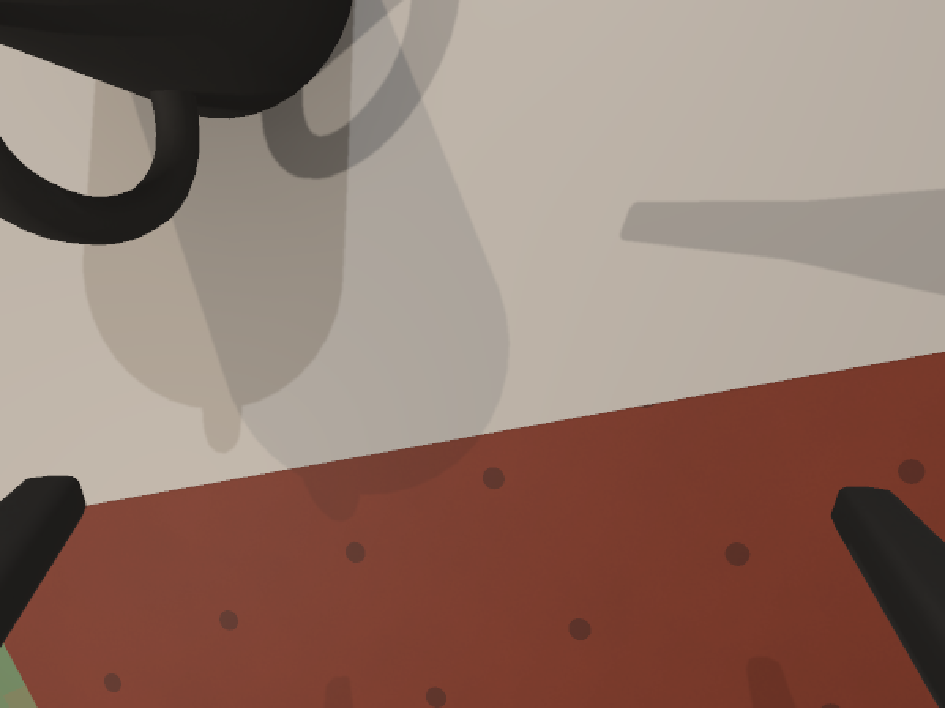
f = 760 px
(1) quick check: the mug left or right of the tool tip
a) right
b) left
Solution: b)
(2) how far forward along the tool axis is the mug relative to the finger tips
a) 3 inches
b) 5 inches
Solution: a)
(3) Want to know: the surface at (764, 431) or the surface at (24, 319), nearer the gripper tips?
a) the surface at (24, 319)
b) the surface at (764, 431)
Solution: b)
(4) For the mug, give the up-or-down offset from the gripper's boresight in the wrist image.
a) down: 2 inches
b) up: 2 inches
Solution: b)
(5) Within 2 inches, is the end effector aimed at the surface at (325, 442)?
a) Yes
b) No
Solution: b)
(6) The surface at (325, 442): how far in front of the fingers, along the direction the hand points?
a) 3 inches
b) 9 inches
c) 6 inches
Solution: a)
